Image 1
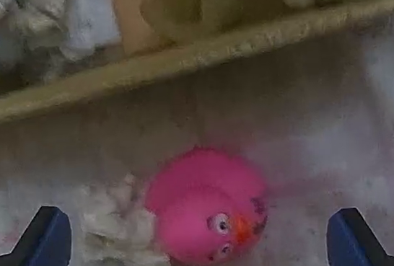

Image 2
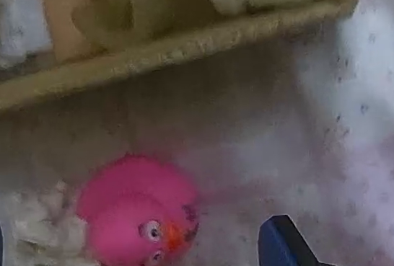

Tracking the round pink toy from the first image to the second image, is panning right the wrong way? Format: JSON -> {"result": "yes"}
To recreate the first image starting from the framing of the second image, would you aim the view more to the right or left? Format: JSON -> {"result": "left"}
